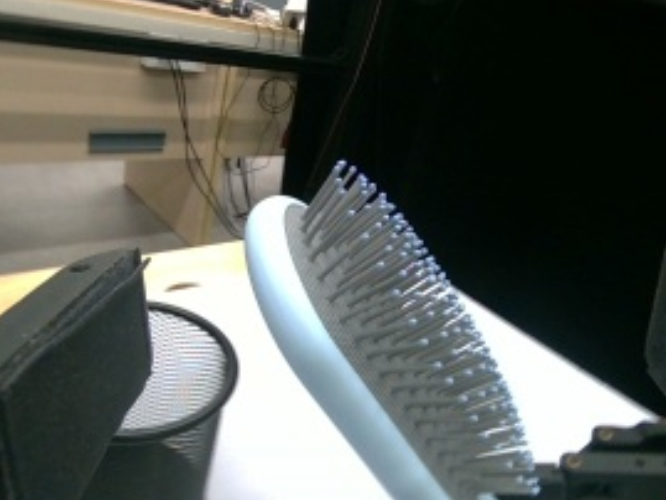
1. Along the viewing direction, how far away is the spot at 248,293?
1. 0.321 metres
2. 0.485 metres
2
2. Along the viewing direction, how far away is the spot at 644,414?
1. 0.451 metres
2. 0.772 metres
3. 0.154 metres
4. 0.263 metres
1
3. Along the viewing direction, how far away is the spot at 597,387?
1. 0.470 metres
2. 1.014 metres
1
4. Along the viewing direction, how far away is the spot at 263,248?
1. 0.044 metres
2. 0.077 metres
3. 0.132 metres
3
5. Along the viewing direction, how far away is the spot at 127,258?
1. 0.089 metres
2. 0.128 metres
1
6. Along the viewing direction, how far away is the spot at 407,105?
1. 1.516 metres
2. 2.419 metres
1
